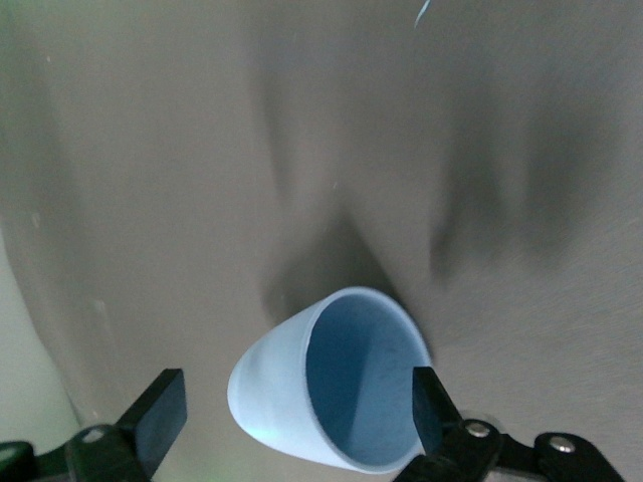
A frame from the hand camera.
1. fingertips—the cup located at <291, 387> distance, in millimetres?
16 millimetres.
